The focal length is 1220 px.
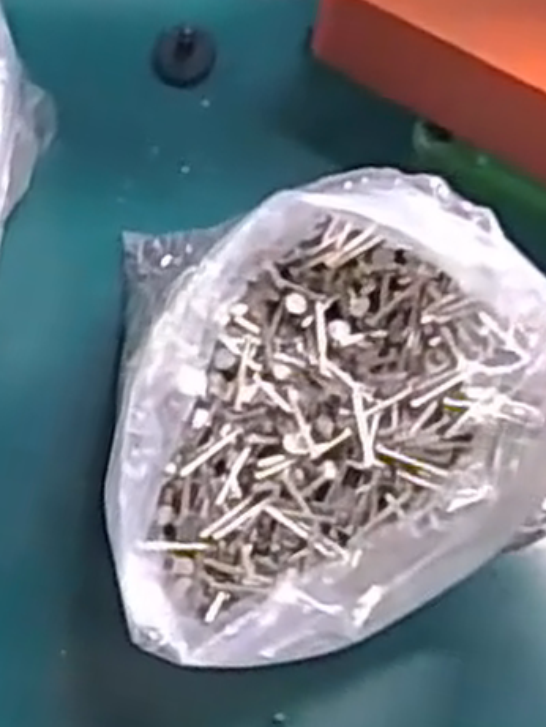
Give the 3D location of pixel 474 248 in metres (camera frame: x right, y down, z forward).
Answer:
(0.047, -0.027, 0.292)

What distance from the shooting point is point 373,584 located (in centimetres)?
29.0

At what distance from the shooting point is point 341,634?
28.9 centimetres

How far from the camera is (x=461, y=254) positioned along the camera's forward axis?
0.292 meters

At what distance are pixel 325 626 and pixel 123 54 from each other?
21.7cm

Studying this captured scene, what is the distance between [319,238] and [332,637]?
0.096 m

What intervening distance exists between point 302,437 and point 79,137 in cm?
15.3

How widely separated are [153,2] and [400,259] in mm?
177

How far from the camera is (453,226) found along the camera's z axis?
29.0cm

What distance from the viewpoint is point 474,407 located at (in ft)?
0.960

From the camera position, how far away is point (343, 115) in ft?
1.346

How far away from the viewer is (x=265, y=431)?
300 millimetres

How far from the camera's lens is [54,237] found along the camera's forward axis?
388 mm

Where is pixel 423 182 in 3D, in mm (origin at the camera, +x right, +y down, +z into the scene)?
(35, -43, 294)

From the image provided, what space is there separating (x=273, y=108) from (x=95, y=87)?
6.0cm

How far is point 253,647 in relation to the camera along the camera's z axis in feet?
0.936

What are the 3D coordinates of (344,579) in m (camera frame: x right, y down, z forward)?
(0.017, 0.051, 0.292)
